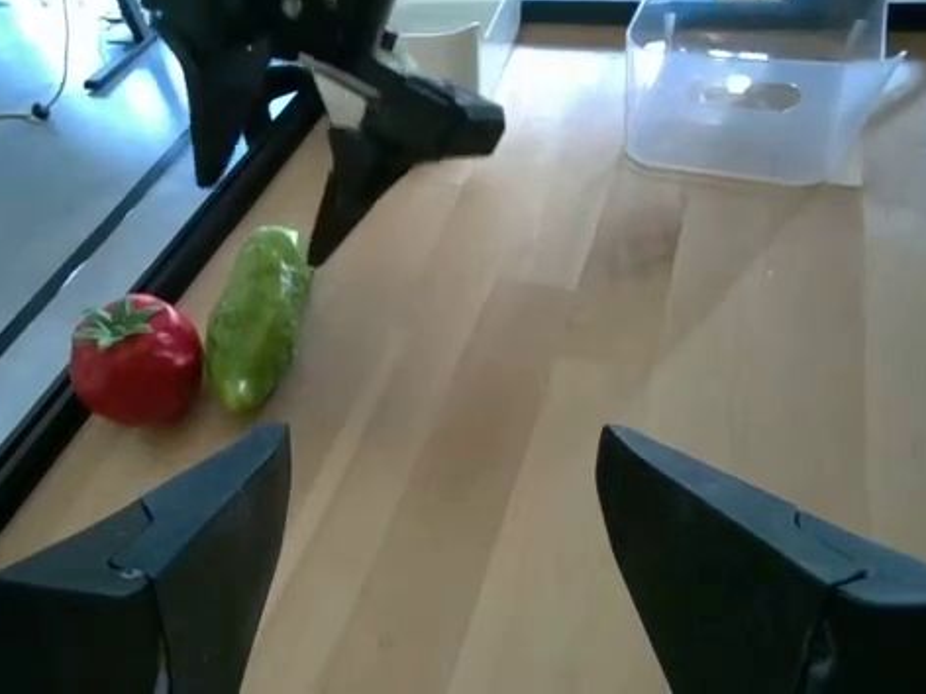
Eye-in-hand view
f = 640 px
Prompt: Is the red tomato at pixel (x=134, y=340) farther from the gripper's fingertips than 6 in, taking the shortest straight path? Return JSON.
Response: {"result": true}

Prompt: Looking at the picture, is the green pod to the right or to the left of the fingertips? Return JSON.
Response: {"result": "left"}

